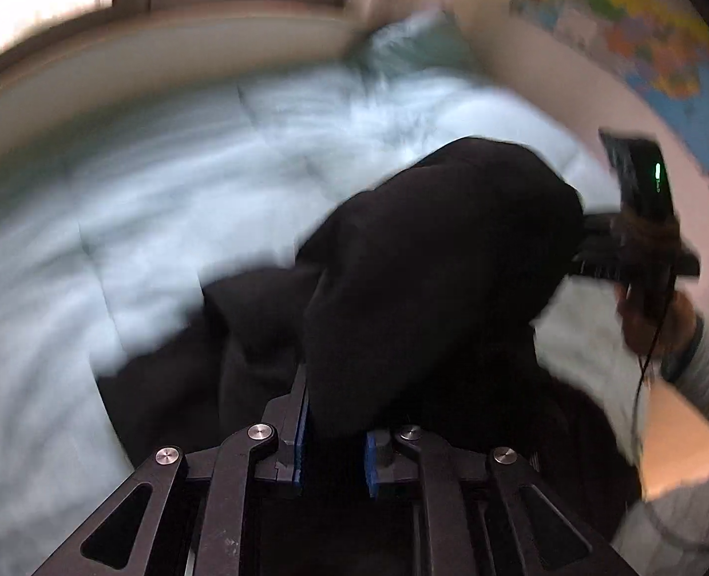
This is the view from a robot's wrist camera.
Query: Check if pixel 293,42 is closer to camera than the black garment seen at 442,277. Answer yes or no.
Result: no
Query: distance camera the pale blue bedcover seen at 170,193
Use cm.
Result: approx. 28.5cm
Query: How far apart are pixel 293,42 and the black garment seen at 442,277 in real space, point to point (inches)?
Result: approx. 27.5in
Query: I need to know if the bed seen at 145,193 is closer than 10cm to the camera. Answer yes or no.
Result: no
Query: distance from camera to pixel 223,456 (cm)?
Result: approx. 6.0cm
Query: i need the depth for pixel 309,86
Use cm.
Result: approx. 50.9cm
